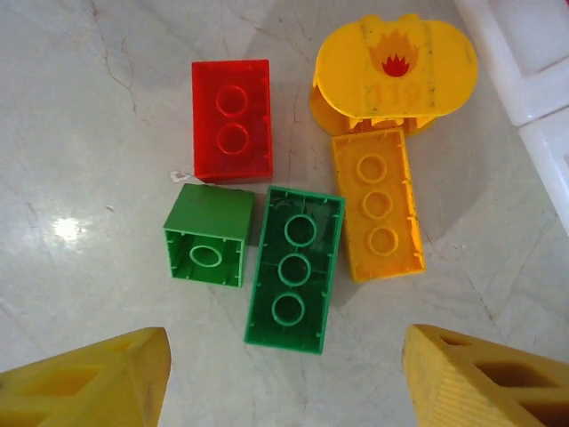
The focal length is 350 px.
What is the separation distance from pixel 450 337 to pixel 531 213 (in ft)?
0.391

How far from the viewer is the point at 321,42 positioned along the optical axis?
167 millimetres

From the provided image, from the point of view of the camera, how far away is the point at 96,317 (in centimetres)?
16.0

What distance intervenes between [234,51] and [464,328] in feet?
0.559

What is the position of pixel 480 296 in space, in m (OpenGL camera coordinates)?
(0.094, -0.038, -0.163)

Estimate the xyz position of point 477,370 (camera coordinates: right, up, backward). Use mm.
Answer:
(38, -30, -66)

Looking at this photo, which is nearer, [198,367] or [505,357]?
[505,357]

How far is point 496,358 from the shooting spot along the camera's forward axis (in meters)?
0.071

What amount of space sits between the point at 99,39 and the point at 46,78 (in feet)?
0.102

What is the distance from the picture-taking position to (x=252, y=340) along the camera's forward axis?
0.454ft

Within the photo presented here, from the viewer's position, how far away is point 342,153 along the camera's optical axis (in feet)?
0.504

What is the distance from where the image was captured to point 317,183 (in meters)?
0.164

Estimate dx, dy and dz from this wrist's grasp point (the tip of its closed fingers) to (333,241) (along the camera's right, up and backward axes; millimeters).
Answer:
(20, 24, -48)

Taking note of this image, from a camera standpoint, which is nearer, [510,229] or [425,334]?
[425,334]

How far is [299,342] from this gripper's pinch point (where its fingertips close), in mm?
50

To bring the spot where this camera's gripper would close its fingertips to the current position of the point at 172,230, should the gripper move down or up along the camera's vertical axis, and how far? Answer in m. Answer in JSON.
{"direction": "up", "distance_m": 0.029}

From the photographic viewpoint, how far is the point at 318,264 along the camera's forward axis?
0.144 m

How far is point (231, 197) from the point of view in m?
0.147

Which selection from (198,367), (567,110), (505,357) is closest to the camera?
(505,357)

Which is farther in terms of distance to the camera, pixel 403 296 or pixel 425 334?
pixel 403 296

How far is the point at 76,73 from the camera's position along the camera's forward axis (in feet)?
0.540

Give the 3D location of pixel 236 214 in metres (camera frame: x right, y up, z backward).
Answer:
(-0.017, 0.000, -0.139)

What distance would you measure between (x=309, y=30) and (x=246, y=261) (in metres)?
0.114

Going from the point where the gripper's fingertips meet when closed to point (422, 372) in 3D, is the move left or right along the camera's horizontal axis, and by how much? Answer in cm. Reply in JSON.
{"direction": "right", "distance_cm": 3.2}

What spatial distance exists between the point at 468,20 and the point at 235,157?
0.110 m

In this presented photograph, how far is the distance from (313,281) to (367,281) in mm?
33

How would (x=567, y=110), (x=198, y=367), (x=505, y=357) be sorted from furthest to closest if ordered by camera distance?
(x=198, y=367) → (x=567, y=110) → (x=505, y=357)
